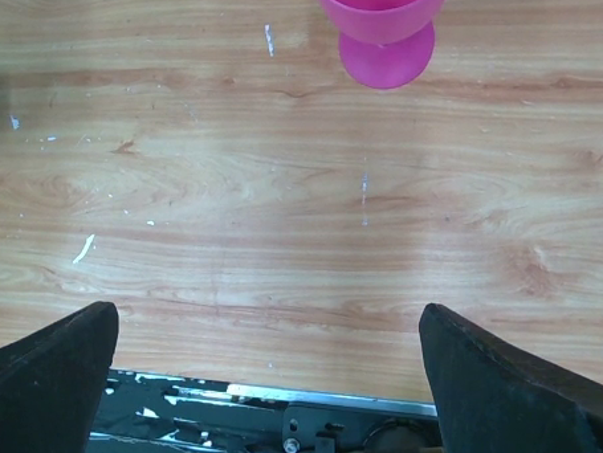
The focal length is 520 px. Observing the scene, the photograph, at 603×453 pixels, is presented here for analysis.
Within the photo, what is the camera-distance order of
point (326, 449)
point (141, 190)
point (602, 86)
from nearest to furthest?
point (602, 86)
point (326, 449)
point (141, 190)

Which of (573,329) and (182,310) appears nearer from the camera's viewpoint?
(573,329)

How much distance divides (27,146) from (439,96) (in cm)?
37.3

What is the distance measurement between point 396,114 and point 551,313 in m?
0.197

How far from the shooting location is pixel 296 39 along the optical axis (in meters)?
0.431

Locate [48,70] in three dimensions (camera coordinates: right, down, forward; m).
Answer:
(-0.233, -0.143, 0.473)

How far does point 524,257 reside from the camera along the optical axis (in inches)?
15.89

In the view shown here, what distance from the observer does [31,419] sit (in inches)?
3.85

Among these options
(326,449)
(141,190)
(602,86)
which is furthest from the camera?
(141,190)

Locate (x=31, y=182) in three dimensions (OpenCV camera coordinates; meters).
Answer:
(-0.255, -0.042, 0.479)

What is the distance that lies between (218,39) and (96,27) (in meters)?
0.117

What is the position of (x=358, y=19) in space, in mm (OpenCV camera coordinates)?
(29, -104, 265)

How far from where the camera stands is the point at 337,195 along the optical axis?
0.428 m

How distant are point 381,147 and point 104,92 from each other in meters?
0.252

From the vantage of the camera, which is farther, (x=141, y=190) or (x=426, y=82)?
(x=141, y=190)

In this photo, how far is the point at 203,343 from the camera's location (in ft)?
1.483

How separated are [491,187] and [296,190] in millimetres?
155

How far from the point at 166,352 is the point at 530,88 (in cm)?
37.4

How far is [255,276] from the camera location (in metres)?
0.442

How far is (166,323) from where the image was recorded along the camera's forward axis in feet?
1.502

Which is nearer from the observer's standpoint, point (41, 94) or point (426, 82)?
point (426, 82)

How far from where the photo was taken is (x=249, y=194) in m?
0.441

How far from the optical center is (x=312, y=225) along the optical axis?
43.3 cm
